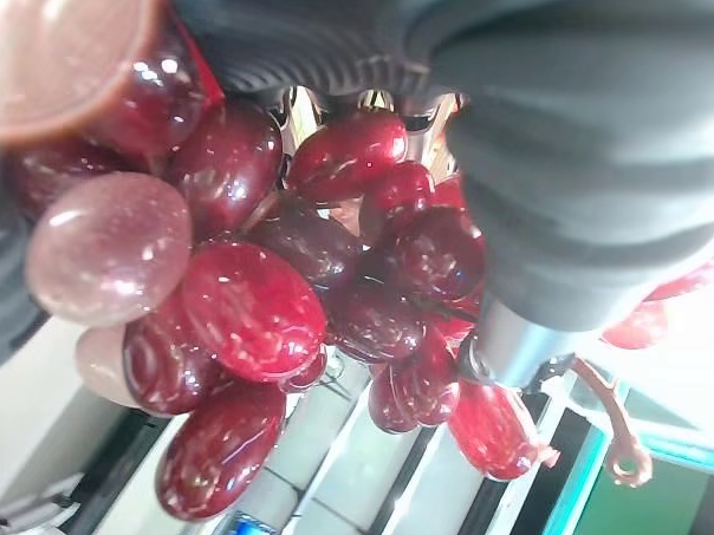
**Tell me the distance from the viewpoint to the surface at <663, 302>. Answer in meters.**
Looks like 0.103 meters.

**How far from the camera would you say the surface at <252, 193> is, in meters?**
The camera is 0.092 meters from the surface at <252, 193>.

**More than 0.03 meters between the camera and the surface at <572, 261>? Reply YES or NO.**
YES

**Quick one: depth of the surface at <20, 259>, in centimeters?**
Maybe 8.6 centimeters.

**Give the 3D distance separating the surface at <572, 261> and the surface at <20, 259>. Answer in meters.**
approx 0.113 meters

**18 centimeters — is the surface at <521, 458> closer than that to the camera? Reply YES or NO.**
YES

